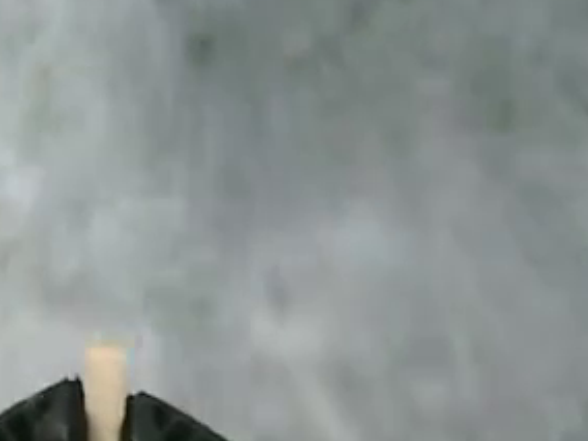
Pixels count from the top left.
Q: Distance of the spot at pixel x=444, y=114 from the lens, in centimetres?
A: 16.1 cm
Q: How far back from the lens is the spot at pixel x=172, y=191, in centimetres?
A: 16.1 cm
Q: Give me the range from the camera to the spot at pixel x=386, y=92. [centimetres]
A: 15.9 cm
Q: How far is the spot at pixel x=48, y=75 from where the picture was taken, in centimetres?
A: 15.3 cm
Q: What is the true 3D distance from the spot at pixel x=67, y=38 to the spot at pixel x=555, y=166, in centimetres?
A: 8.5 cm
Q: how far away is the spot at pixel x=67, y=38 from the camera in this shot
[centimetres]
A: 15.1 cm
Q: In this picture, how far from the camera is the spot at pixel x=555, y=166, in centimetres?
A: 16.5 cm
